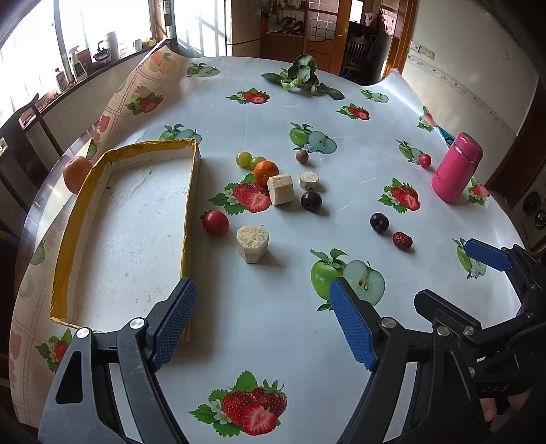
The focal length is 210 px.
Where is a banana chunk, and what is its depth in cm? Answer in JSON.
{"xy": [253, 239], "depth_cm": 21.8}
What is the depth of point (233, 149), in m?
0.35
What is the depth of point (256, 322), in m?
0.20
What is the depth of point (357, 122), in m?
0.41
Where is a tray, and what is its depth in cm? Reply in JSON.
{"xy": [124, 253], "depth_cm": 23.4}
